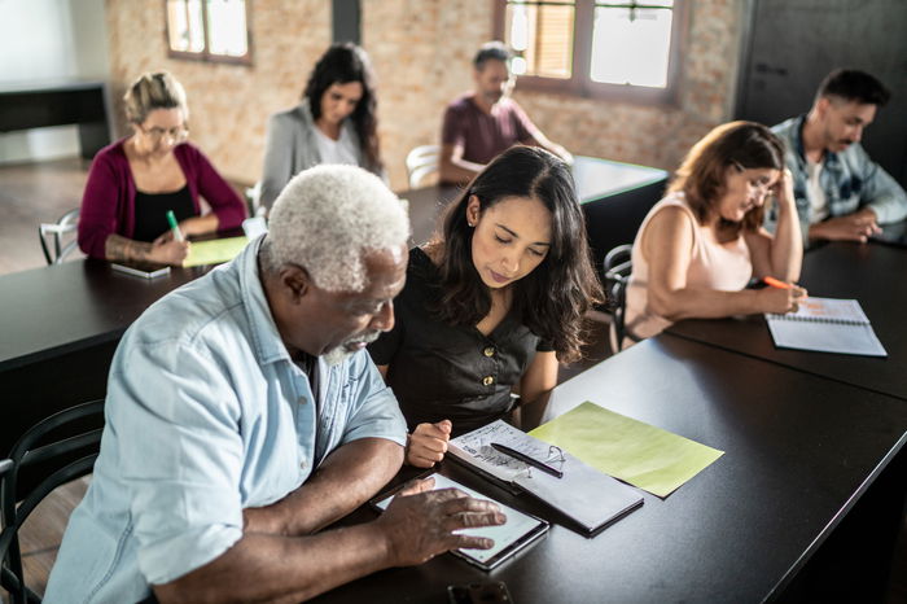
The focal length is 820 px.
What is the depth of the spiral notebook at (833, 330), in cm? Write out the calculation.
Opposite edges: (765, 319), (873, 329)
Real size across the line of sight: about 33.1 cm
Size in the image = sqrt((873 - 765)^2 + (329 - 319)^2) = 108 px
Depth = focal length * real size / size in the image = 820 * 33.1 / 108 = 251.3 cm
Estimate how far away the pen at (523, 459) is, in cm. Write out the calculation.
Opposite edges: (490, 443), (563, 475)
Real size across the line of sight: about 15.8 cm
Size in the image = sqrt((563 - 490)^2 + (475 - 443)^2) = 80 px
Depth = focal length * real size / size in the image = 820 * 15.8 / 80 = 161.9 cm
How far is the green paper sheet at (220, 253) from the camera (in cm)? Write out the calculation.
Opposite edges: (186, 253), (246, 246)
Real size across the line of sight: about 22.4 cm
Size in the image = sqrt((246 - 186)^2 + (253 - 246)^2) = 60 px
Depth = focal length * real size / size in the image = 820 * 22.4 / 60 = 306.1 cm
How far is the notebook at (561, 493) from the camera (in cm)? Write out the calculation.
Opposite edges: (463, 434), (620, 518)
Real size across the line of sight: about 34.7 cm
Size in the image = sqrt((620 - 463)^2 + (518 - 434)^2) = 178 px
Depth = focal length * real size / size in the image = 820 * 34.7 / 178 = 159.9 cm
